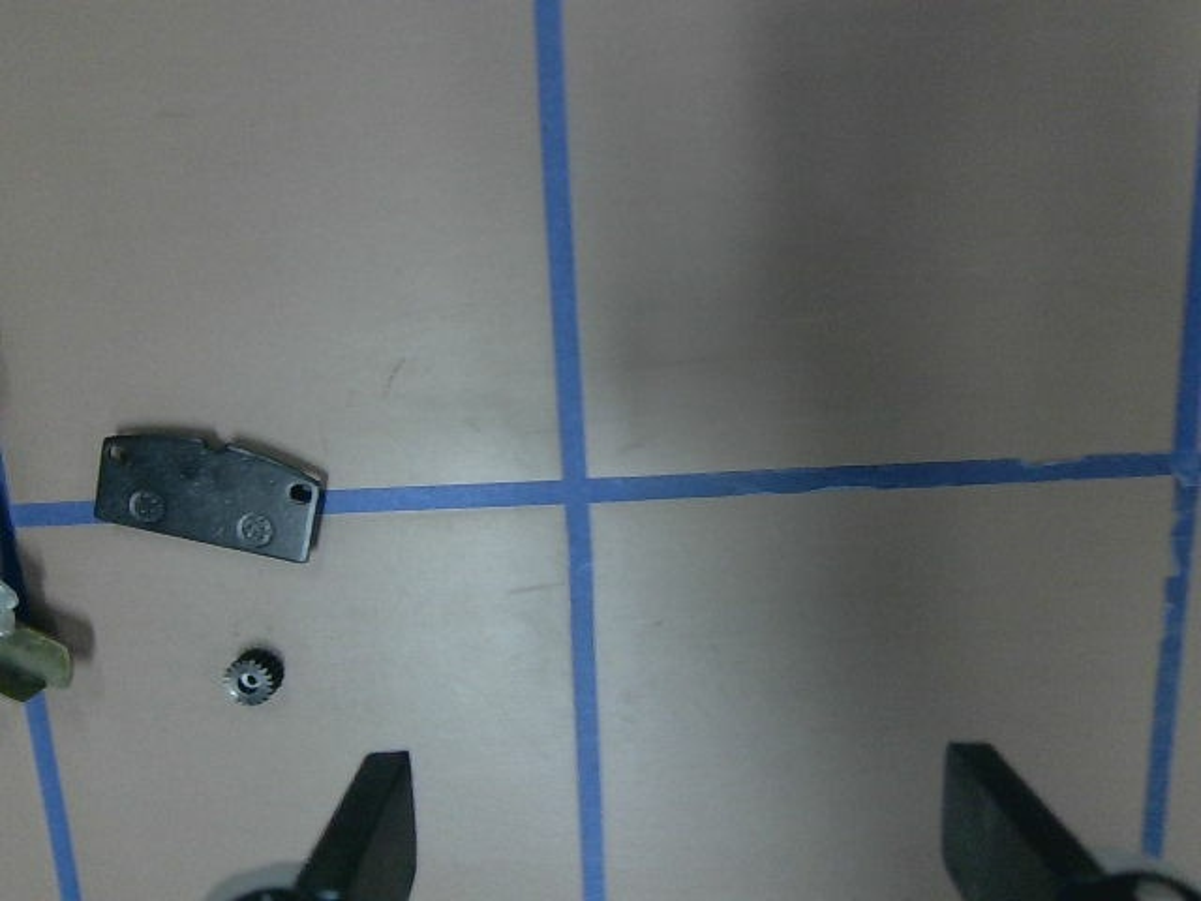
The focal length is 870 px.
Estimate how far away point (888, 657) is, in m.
0.361
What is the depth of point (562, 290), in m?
0.336
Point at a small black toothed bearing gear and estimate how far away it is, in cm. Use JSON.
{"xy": [256, 674], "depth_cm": 36.2}
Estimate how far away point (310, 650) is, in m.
0.370
